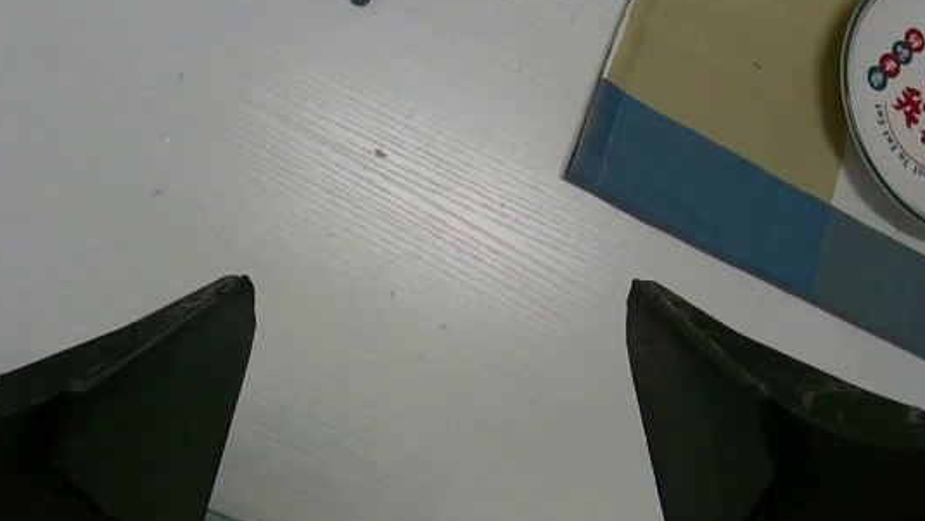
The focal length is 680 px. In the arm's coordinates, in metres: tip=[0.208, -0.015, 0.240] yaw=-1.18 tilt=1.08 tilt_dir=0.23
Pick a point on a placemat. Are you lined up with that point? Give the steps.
Placemat: pixel (713, 137)
Spot straight below the gripper: (333, 319)
Error right in the image: about 0.236 m
Error up in the image: about 0.117 m
Image right, in the arm's axes = (cos(yaw), sin(yaw)) = (cos(-1.18), sin(-1.18)) = (0.381, -0.925)
Image up, in the arm's axes = (-sin(yaw), cos(yaw)) = (0.925, 0.381)
Move = error right * image right + error up * image up = 0.236 * (0.381, -0.925) + 0.117 * (0.925, 0.381) = (0.198, -0.174) m
Goal = tip + move = (0.208, -0.015) + (0.198, -0.174) = (0.406, -0.189) m
Length of the move = sqrt(0.198^2 + (-0.174)^2) = 0.264 m
Lined up (within 0.02 m)? 0.264 >= 0.02, so no
